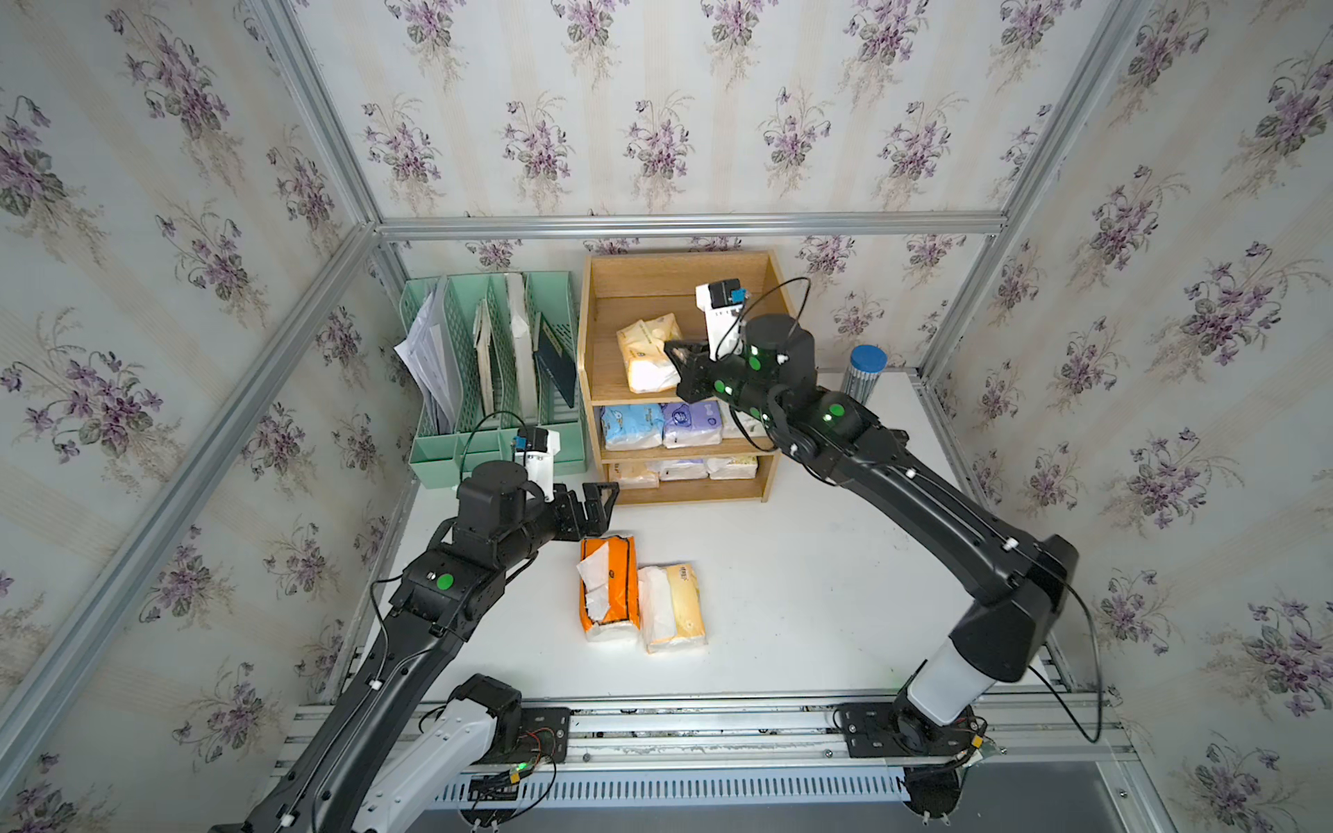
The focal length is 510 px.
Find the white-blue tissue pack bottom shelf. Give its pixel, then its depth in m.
(685, 468), 0.979 m
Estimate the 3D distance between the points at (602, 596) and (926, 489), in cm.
52.3
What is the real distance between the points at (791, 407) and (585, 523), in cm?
29.1
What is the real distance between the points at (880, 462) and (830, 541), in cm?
54.0
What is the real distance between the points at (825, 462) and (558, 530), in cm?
33.2
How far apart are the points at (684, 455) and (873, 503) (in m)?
0.397
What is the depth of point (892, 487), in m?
0.479
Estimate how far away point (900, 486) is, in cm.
47.9
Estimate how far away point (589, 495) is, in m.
0.628
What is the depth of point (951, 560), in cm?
52.5
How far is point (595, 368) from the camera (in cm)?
79.6
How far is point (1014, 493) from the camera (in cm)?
99.0
